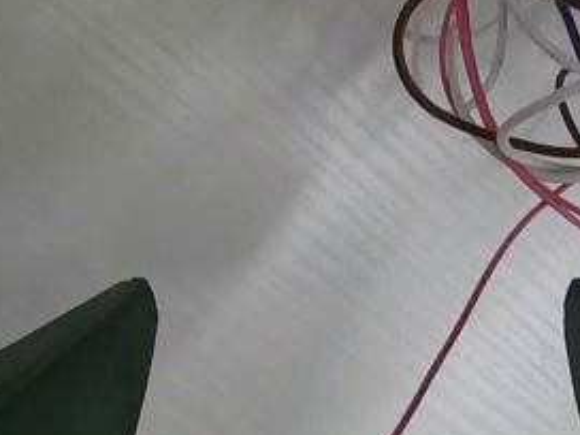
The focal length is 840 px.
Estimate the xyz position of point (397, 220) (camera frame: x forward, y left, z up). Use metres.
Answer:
(0.216, -0.027, -0.001)

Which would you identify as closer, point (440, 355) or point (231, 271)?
point (231, 271)

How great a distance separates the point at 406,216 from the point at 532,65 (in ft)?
0.172

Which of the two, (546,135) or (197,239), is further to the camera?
(546,135)

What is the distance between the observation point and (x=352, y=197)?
0.211 m

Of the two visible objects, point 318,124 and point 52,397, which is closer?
point 52,397

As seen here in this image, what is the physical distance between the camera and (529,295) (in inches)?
9.16

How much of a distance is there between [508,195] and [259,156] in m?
0.070

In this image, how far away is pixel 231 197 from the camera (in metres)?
0.202

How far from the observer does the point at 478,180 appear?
21.9 cm

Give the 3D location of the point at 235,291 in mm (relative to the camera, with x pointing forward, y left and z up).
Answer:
(208, 14, -18)

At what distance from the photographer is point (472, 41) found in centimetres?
20.3

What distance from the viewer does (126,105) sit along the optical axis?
191 millimetres

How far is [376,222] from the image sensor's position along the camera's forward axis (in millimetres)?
214

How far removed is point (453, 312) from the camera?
0.227 m

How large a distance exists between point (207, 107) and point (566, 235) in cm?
10.8
